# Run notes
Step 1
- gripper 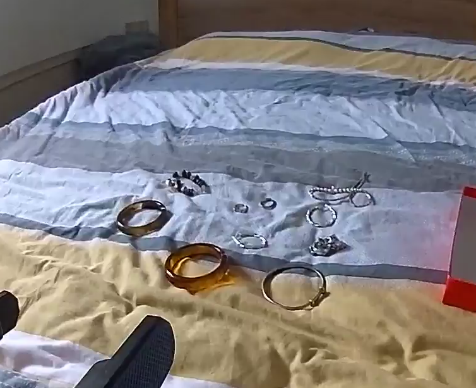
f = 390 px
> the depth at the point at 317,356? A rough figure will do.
0.32 metres.
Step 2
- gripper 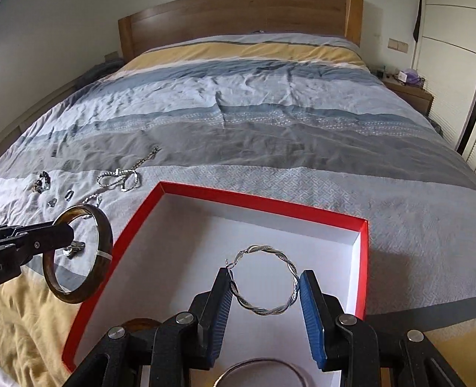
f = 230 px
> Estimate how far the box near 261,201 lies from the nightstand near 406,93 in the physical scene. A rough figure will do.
Straight line: 1.51 metres.
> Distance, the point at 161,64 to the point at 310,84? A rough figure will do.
approx 0.95 metres
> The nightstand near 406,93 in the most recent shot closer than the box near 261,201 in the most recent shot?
No.
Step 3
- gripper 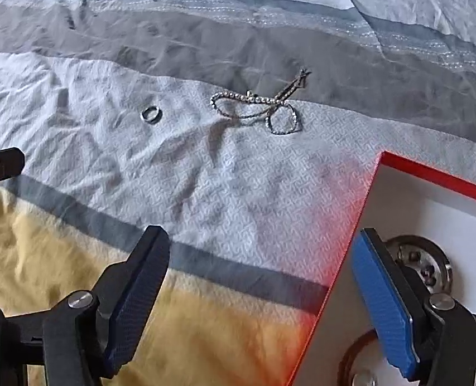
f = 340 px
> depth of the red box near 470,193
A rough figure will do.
Its depth is about 0.25 metres.
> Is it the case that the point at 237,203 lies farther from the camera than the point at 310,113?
No.
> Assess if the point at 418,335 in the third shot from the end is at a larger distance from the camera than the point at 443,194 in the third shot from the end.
No.
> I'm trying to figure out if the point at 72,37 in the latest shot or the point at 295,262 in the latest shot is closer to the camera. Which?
The nearer one is the point at 295,262 in the latest shot.
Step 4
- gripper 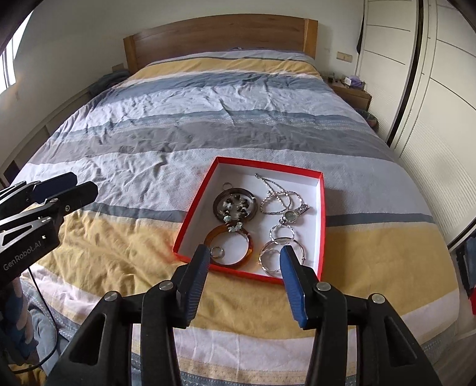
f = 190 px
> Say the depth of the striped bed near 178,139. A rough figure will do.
Approximately 0.50 metres.
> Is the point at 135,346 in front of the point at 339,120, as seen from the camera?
Yes.
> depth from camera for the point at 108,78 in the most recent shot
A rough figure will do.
It's roughly 1.39 metres from the lens.
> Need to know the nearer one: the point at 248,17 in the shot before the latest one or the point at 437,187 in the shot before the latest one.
The point at 437,187 in the shot before the latest one is closer to the camera.
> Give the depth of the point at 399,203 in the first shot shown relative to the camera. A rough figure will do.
0.53 metres or so.
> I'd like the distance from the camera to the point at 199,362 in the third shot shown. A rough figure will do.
0.22 metres from the camera.
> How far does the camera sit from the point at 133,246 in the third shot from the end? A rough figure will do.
I'd estimate 0.20 metres.
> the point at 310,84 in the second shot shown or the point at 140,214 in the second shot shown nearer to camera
Looks like the point at 140,214 in the second shot shown.
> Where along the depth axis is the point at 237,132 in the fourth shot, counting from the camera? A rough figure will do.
Approximately 0.49 metres.
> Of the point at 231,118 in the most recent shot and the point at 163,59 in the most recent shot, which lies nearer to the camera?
The closer one is the point at 231,118 in the most recent shot.
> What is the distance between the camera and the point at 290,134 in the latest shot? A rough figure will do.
Close to 0.48 metres.
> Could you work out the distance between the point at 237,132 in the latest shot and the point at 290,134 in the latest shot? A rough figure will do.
It comes to 0.14 metres.
